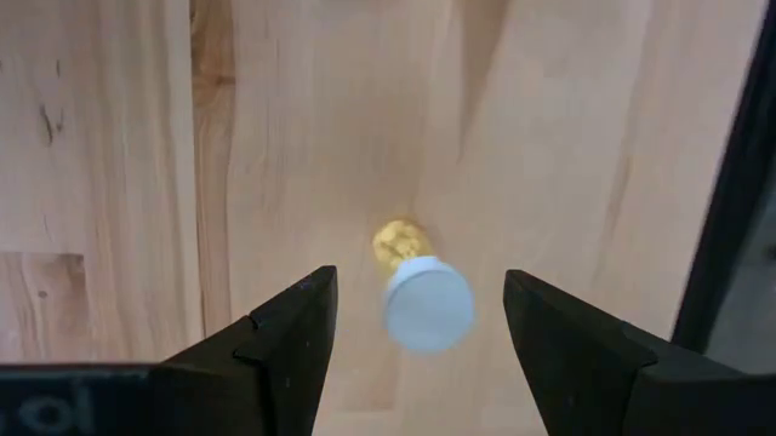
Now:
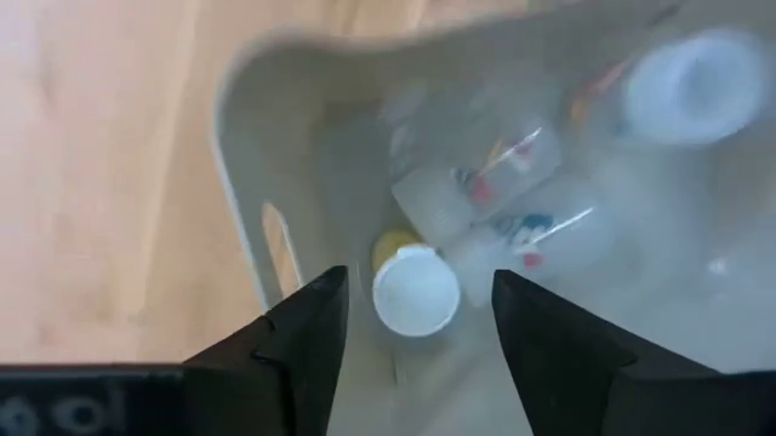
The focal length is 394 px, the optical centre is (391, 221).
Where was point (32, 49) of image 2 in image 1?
out of view
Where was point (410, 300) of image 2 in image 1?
moved
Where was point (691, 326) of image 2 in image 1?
out of view
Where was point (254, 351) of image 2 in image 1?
on the gripper
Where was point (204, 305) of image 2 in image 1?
out of view
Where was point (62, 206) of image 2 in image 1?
out of view
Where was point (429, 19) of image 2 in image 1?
out of view
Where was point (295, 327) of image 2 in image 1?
on the gripper
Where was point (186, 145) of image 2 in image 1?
out of view
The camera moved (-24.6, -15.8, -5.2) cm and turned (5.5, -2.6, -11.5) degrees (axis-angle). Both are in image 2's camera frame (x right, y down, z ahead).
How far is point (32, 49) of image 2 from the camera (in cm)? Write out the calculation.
Same point in image 1: out of view, so can't triangulate
Depth ≈ 16.3 cm
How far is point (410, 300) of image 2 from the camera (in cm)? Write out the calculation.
Same point in image 1: it moved, so can't triangulate
Depth ≈ 11.6 cm
